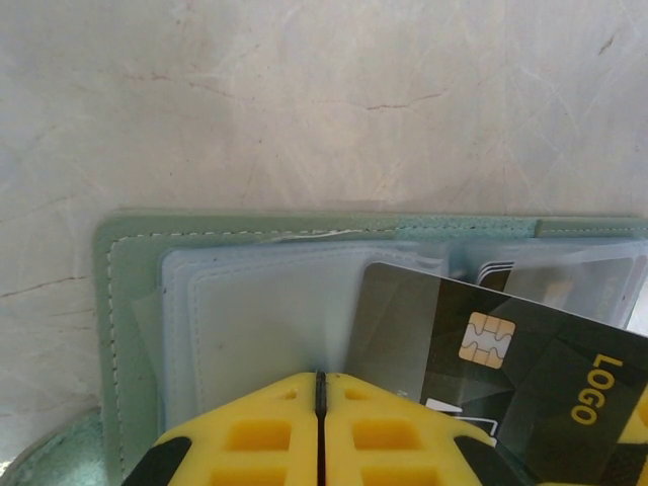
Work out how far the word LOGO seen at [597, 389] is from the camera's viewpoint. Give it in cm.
8.6 cm or so.
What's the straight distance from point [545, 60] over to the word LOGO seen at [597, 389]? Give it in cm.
approx 7.4 cm
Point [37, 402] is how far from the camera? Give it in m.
0.074 m, roughly.
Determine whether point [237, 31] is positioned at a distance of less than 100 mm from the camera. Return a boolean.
true
